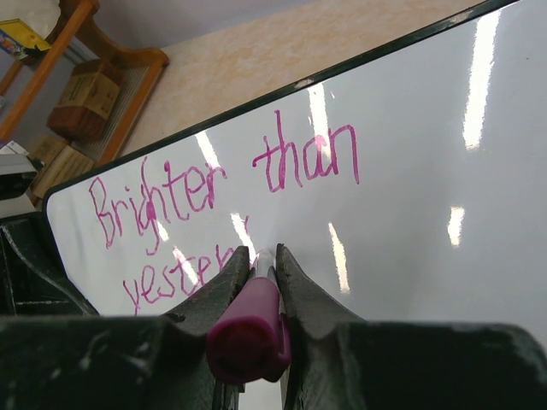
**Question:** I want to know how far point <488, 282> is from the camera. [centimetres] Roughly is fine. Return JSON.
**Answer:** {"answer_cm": 17}

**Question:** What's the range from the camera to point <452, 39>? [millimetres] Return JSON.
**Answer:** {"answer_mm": 158}

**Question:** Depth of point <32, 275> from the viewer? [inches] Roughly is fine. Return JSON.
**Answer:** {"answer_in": 12}

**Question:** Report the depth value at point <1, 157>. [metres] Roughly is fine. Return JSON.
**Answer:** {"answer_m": 0.30}

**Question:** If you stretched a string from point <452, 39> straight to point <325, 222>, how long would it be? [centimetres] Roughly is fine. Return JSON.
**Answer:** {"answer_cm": 11}

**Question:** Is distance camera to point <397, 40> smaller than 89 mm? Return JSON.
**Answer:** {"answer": false}

